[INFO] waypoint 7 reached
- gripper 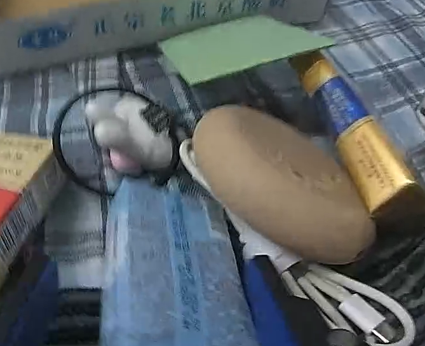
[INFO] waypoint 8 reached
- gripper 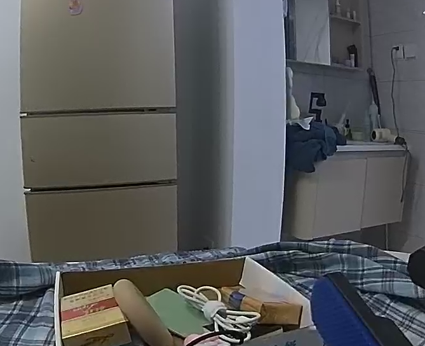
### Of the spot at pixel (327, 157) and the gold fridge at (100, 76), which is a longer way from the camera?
spot at pixel (327, 157)

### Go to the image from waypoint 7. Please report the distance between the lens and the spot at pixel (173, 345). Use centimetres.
9.1

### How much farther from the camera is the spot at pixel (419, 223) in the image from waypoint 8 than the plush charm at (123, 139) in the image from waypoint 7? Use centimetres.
186.8

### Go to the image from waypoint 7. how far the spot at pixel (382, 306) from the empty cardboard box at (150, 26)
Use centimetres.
18.9

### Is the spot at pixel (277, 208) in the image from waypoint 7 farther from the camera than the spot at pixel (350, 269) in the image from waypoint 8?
No

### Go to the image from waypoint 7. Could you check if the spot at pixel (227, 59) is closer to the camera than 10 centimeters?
No

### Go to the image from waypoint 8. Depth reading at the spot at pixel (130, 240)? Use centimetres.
131.4

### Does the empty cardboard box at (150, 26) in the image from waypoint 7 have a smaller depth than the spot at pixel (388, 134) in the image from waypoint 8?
Yes

